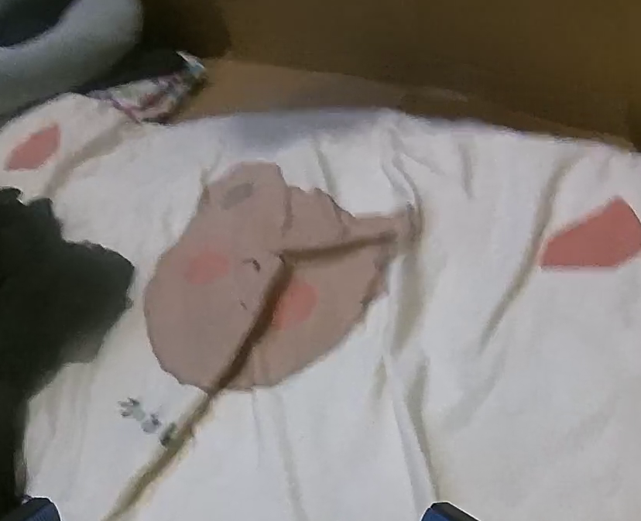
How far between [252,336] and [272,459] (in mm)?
89

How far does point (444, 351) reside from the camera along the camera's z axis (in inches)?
12.41

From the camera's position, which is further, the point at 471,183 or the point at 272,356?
the point at 471,183

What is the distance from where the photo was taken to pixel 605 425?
259 millimetres

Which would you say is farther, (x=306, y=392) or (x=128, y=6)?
(x=128, y=6)

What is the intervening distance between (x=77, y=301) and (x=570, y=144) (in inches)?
15.70

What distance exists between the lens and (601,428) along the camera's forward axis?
0.848ft

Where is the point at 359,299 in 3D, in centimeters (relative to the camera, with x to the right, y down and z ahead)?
(2.4, 2.4, 35.8)

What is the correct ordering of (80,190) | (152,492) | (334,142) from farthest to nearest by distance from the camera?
(80,190)
(334,142)
(152,492)

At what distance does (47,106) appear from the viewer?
0.611m

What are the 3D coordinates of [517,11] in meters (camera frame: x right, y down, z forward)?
(0.162, -0.208, 0.423)

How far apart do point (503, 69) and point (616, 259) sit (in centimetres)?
22.4

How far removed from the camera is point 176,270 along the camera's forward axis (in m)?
0.426

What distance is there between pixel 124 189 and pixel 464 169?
0.309 metres

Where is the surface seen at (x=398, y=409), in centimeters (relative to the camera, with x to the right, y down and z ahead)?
(4.2, 7.7, 29.8)

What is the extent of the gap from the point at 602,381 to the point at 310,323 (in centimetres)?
17.8

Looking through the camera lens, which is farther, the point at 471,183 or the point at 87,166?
the point at 87,166

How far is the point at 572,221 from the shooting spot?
357 millimetres

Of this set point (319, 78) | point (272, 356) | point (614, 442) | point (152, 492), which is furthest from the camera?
point (319, 78)

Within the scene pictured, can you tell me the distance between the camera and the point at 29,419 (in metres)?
0.366

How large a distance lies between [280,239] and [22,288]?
214mm

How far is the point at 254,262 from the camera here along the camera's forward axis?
407 mm

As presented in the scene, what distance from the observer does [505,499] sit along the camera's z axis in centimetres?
25.0
